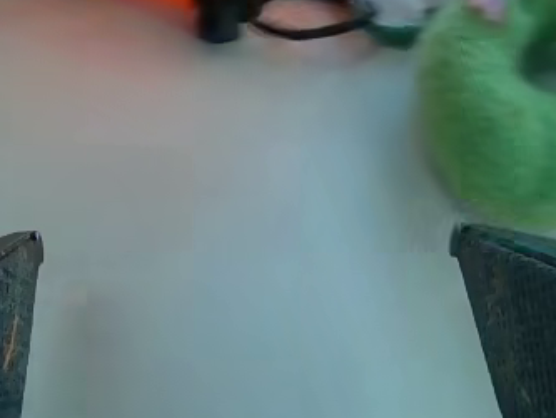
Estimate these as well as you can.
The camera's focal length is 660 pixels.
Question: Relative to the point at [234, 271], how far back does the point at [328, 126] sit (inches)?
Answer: 0.9

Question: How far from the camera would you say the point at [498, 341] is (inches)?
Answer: 3.6

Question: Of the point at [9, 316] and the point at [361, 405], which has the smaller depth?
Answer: point at [9, 316]

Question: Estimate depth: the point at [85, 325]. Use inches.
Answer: 4.4

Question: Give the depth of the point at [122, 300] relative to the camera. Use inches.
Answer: 4.6

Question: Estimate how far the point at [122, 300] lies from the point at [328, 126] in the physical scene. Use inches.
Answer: 2.4

